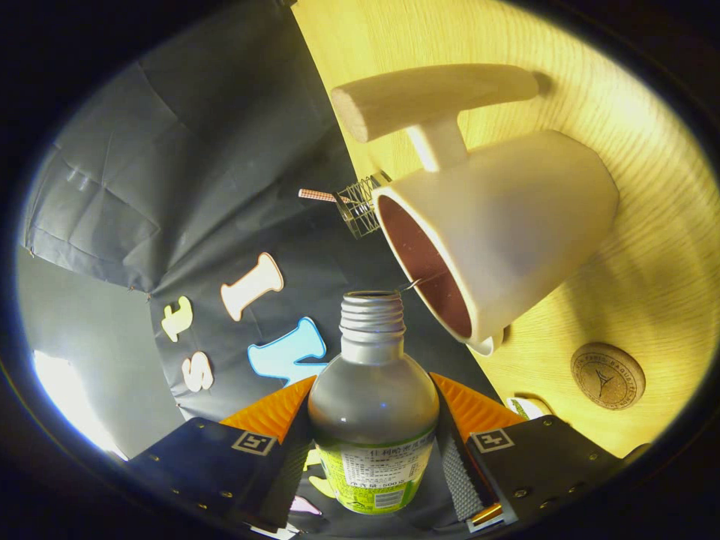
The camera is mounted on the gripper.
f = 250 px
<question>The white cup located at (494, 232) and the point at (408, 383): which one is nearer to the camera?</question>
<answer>The white cup located at (494, 232).</answer>
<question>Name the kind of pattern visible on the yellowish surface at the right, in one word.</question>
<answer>woodgrain</answer>
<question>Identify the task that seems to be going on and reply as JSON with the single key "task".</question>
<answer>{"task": "pouring from a bottle into a pitcher"}</answer>
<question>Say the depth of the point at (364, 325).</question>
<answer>10.0 centimetres.</answer>
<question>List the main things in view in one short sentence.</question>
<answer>A silver and green bottle, a white pitcher with a wooden handle, a wire mesh holder, a round brown disc and several colourful letter shapes are in view.</answer>
